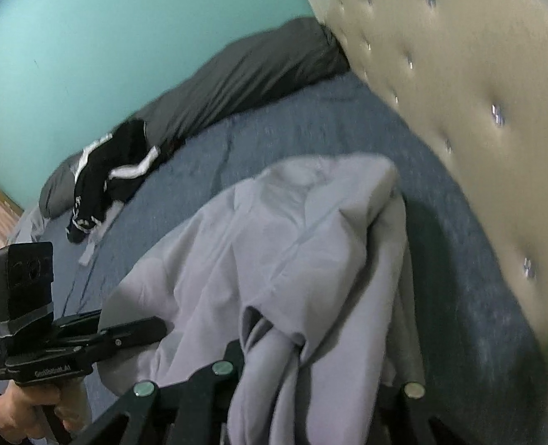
distance camera the black-and-white clothes 81.3 cm.
Please report the distance between the lens and the spot at pixel x=62, y=309. 53.9 cm.
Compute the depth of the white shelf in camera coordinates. I can't tell, because I don't see any white shelf.
